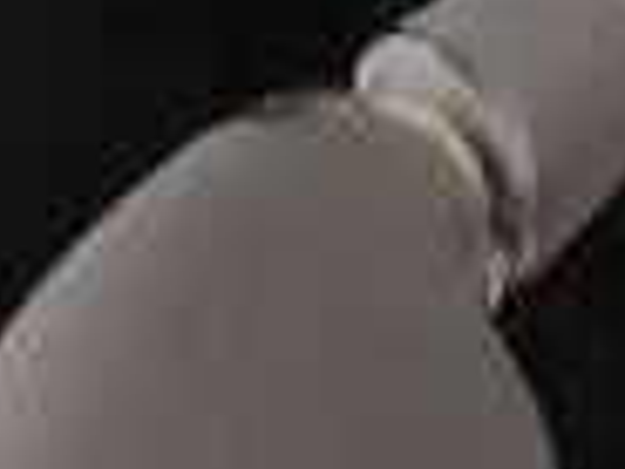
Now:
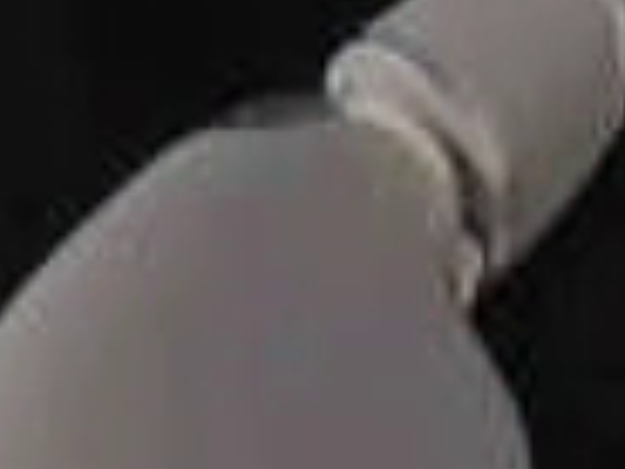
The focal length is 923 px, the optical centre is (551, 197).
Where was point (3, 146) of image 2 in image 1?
[136, 137]
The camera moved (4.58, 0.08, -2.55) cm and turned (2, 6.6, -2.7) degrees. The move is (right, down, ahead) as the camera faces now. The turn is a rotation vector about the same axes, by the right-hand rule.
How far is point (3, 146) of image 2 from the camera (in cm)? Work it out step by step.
Same point in image 1: (136, 137)
Lens distortion: too large to triangulate
Depth by eye ≈ 79.3 cm
